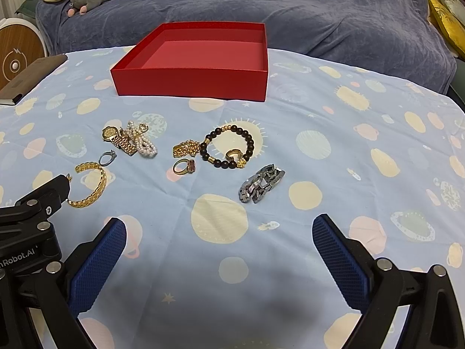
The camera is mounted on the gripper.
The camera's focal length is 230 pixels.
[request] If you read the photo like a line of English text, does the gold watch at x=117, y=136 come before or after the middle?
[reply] before
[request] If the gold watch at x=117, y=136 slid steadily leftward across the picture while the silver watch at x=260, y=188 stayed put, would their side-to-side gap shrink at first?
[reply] no
